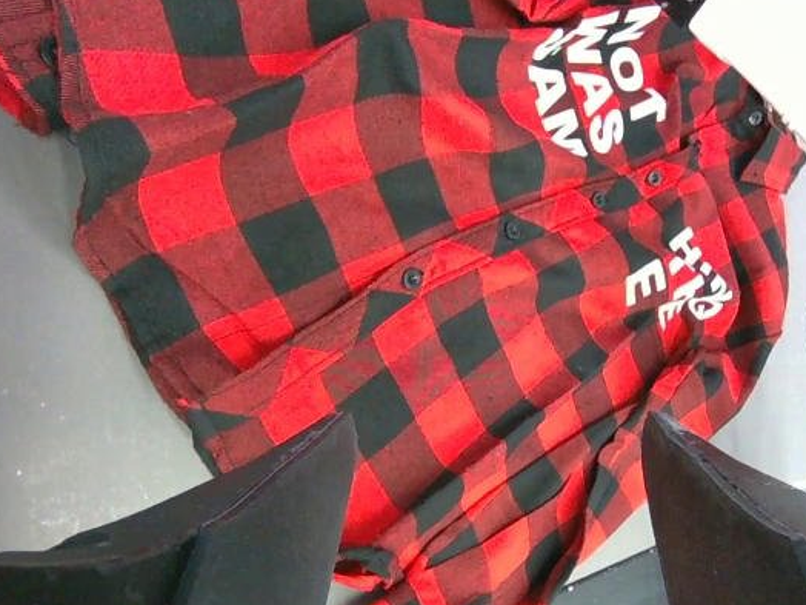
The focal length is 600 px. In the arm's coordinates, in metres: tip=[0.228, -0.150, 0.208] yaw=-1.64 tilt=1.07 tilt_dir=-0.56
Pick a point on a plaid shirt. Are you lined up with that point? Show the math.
Plaid shirt: at (471, 214)
Where the gripper would land if it went straight down: (256, 394)
Error right in the image ≈ 0.135 m
Error up in the image ≈ 0.108 m
Image right, in the arm's axes = (cos(yaw), sin(yaw)) = (cos(-1.64), sin(-1.64)) = (-0.069, -0.998)
Image up, in the arm's axes = (-sin(yaw), cos(yaw)) = (0.998, -0.069)
Move = error right × image right + error up × image up = 0.135 × (-0.069, -0.998) + 0.108 × (0.998, -0.069) = (0.098, -0.142) m
New position = tip + move = (0.228, -0.150) + (0.098, -0.142) = (0.326, -0.292) m
Distance to move = √(0.098² + (-0.142)²) = 0.173 m
Lined up (within 0.02 m)? 0.173 ≥ 0.02, so no
